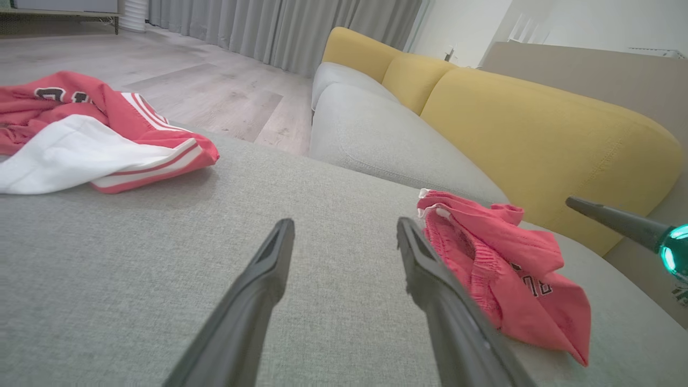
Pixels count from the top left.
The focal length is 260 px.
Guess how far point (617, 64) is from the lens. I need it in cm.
89 centimeters

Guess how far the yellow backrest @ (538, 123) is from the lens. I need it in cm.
80 centimeters

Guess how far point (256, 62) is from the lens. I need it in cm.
309 centimeters

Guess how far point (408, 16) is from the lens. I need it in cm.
313 centimeters

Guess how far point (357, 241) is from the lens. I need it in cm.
27 centimeters

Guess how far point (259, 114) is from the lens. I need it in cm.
162 centimeters

